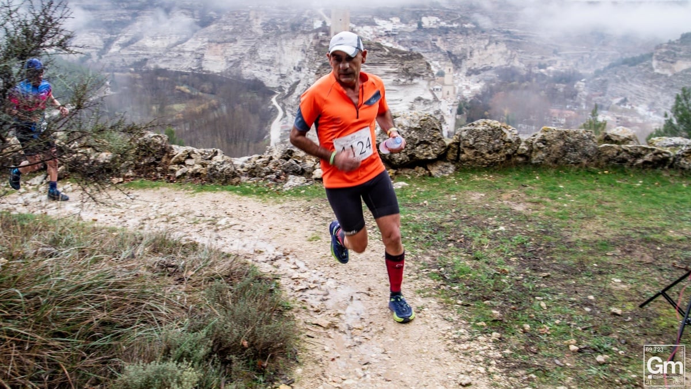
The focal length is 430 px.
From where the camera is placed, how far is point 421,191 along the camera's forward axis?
7504 mm

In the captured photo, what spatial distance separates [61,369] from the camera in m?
2.57

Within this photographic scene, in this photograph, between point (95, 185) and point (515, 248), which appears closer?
point (95, 185)

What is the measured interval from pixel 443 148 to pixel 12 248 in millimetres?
6975

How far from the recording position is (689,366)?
3.19 metres

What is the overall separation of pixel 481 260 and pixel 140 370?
3632 millimetres

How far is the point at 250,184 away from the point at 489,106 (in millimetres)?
29081

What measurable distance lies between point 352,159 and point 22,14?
3.00m

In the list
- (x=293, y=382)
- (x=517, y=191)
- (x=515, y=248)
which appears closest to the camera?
(x=293, y=382)

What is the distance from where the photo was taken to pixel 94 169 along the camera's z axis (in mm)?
4070

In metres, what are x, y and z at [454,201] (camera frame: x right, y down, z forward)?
(1.76, 0.12, 6.89)

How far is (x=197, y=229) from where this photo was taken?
583 cm

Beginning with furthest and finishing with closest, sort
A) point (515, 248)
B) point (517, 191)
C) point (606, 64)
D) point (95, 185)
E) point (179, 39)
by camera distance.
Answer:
point (606, 64) > point (179, 39) > point (517, 191) > point (515, 248) > point (95, 185)

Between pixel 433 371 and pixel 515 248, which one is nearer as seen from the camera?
pixel 433 371

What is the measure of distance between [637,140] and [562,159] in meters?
1.98

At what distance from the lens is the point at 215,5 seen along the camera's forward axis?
4431cm

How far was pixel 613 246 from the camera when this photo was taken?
201 inches

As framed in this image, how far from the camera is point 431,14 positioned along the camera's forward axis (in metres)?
55.4

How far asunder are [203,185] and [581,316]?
6.47 m

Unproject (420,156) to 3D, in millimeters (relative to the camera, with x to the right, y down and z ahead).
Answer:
(1469, -743, 8328)

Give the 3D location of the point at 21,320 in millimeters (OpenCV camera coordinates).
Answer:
(-2054, 798, 2697)

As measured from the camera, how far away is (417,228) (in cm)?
580

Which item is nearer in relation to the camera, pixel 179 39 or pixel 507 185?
pixel 507 185
